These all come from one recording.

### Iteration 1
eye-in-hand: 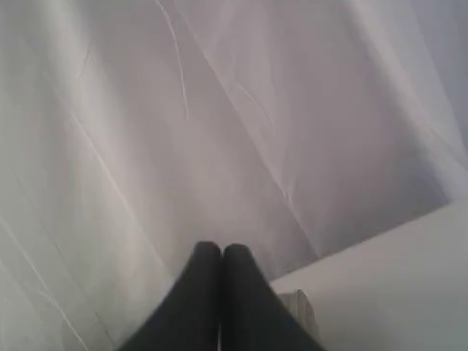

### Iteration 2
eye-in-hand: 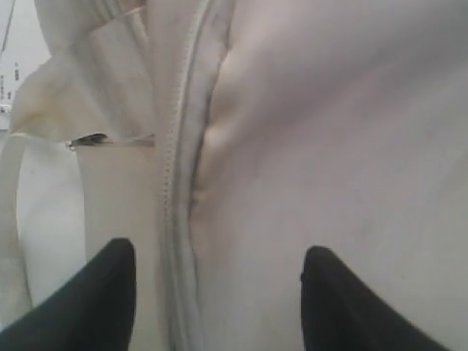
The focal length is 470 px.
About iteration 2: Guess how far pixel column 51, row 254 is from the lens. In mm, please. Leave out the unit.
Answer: 288
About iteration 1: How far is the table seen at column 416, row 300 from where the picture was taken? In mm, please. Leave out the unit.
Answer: 553
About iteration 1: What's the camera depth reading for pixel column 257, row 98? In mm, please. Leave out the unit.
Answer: 764
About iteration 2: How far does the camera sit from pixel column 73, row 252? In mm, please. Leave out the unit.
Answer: 289
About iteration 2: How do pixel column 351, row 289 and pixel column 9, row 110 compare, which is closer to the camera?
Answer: pixel column 351, row 289
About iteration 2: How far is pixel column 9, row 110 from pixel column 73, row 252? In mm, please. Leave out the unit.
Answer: 93
